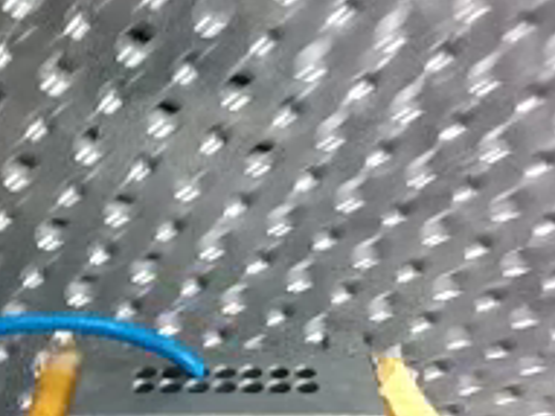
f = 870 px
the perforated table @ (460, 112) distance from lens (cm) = 23.6
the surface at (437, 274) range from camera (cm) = 26.0
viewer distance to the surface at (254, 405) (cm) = 11.2
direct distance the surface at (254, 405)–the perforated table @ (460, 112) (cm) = 14.3
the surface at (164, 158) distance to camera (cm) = 22.9
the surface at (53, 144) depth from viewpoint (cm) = 22.2
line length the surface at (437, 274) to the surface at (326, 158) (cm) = 5.3
